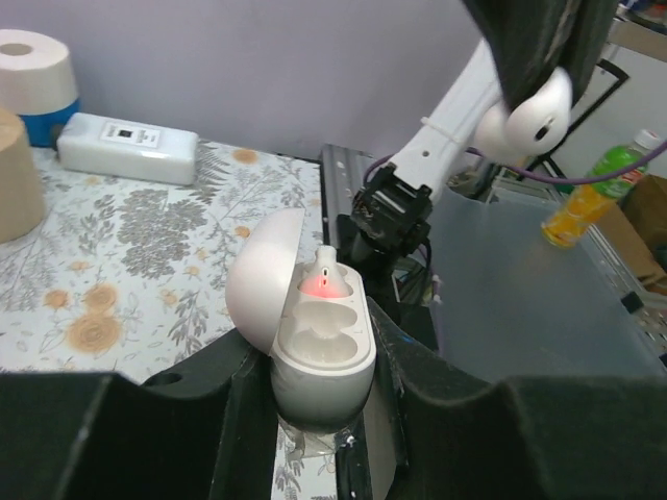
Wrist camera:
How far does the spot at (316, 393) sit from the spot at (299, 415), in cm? 0.8
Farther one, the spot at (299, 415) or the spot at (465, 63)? spot at (465, 63)
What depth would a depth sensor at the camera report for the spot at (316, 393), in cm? 8.3
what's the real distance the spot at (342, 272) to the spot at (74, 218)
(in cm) 46.6
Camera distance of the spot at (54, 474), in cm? 3.0
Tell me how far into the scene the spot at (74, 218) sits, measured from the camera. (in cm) 47.5
